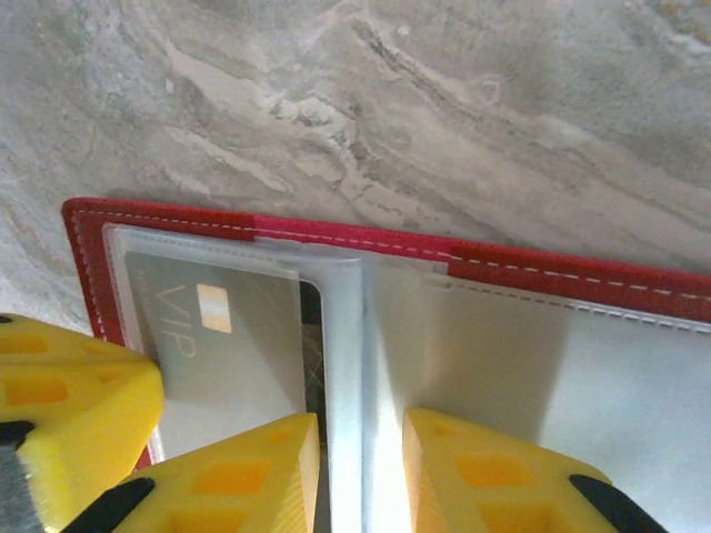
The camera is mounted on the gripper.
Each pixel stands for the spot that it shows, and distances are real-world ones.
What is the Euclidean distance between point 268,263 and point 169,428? ~6.6 cm.
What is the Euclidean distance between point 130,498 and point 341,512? ~6.1 cm.
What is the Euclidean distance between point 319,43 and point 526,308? ~5.9 cm.
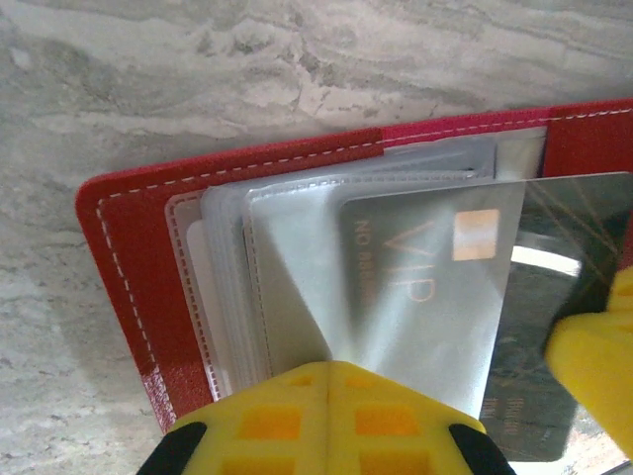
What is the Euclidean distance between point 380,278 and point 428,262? ~1.1 cm.
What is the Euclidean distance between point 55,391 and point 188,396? ~2.8 cm.
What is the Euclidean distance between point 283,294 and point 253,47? ~4.7 cm.
